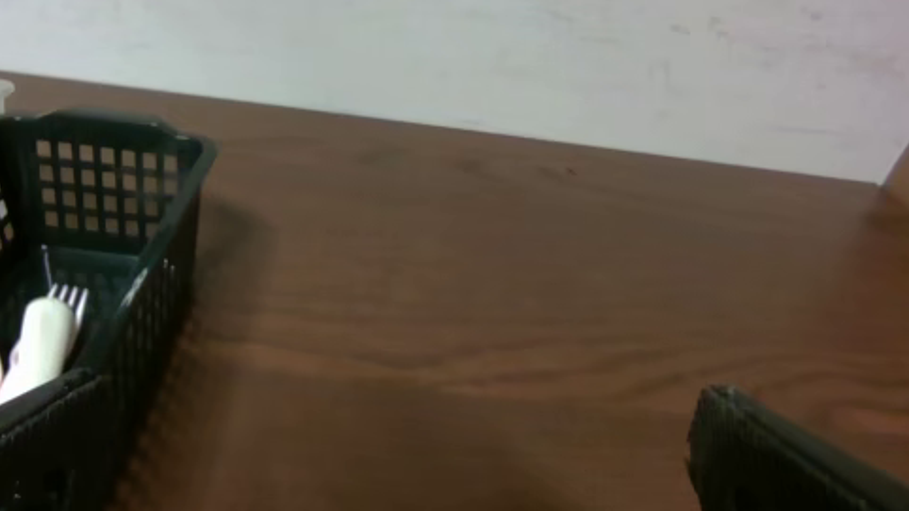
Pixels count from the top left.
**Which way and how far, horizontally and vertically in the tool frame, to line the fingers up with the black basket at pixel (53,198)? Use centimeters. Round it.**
Move 20 centimeters to the left and 8 centimeters down.

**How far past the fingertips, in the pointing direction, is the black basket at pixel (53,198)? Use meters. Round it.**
0.25 meters in the pointing direction.

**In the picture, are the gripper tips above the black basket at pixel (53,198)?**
No.

